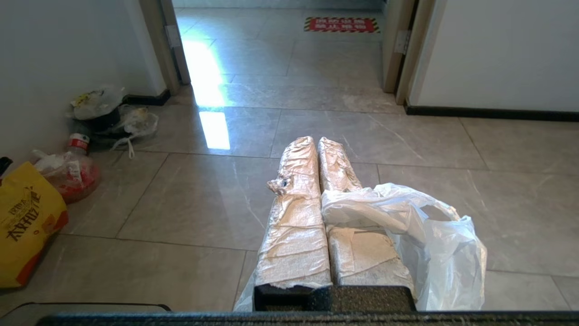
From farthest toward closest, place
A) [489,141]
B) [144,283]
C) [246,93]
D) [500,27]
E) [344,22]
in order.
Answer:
[344,22]
[246,93]
[489,141]
[500,27]
[144,283]

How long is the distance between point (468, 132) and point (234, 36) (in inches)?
71.30

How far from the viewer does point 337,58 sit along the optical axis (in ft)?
6.378

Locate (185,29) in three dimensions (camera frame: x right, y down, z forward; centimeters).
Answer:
(-89.2, -115.9, 246.9)

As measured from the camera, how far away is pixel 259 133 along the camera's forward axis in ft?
4.232

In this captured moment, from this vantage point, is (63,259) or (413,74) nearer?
(63,259)

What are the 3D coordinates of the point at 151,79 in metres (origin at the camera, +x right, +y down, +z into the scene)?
(-0.675, -0.420, 1.413)

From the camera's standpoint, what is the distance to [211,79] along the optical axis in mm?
1710

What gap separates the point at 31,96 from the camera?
3.256ft

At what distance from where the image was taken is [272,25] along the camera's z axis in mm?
2498

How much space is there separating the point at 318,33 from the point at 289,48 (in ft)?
1.374

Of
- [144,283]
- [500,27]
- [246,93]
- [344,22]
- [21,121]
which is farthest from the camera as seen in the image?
[344,22]

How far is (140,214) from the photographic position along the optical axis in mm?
963

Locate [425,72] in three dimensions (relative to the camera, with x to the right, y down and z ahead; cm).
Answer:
(59.1, -40.2, 125.6)

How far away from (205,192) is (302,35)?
1730 mm

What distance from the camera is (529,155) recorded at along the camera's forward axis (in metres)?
1.159

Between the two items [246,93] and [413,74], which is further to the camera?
[246,93]

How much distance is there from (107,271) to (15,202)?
293 millimetres

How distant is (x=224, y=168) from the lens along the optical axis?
112.8cm

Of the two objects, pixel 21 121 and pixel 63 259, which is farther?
pixel 21 121

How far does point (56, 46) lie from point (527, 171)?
1826 millimetres

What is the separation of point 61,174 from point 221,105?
0.749 metres

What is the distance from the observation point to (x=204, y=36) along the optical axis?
7.545 feet
